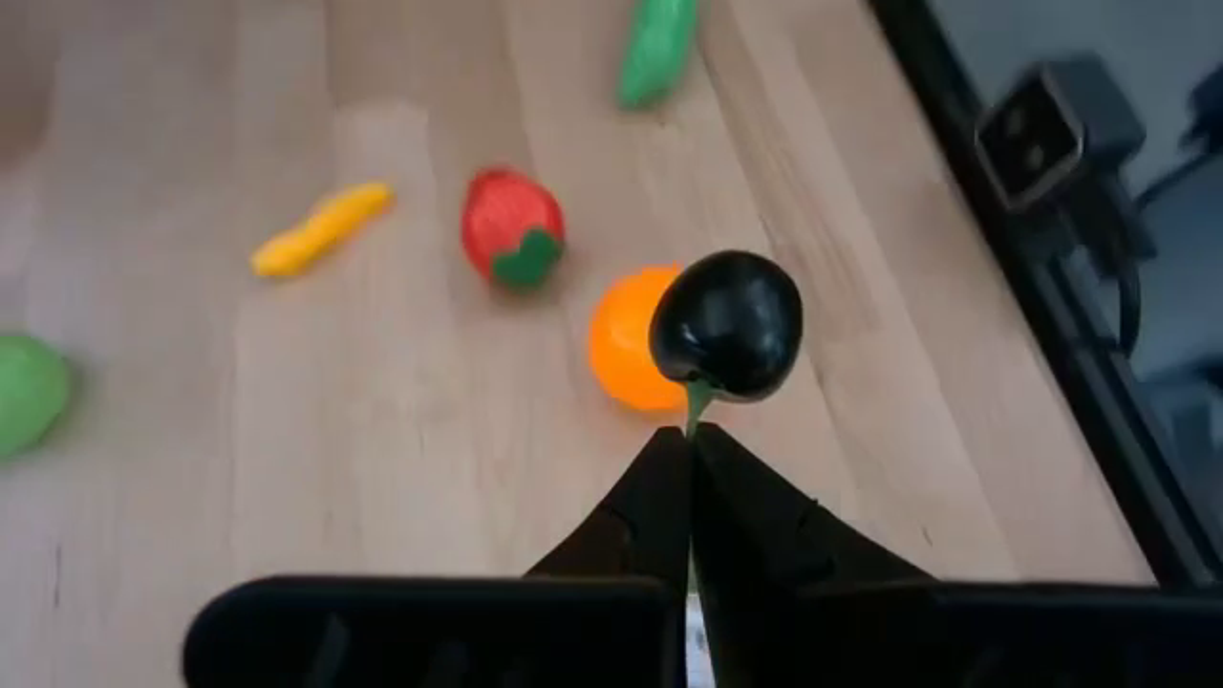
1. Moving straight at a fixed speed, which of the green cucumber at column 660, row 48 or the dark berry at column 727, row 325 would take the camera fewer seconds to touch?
The dark berry
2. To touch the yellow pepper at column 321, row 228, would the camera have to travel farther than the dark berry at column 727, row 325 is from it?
Yes
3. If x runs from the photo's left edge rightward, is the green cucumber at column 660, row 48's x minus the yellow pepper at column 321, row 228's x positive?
Yes
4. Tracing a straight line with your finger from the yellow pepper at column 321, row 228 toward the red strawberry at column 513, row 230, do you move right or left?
Right
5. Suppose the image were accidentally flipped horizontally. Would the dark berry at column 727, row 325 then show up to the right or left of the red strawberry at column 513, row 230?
Left
